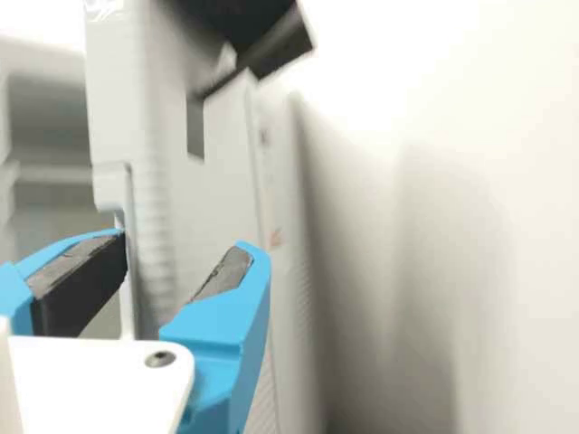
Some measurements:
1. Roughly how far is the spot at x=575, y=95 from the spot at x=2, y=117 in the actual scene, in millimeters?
386 mm
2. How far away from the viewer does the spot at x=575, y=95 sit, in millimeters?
280 mm
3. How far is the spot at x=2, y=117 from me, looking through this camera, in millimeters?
270 mm
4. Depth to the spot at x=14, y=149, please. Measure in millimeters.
274 mm
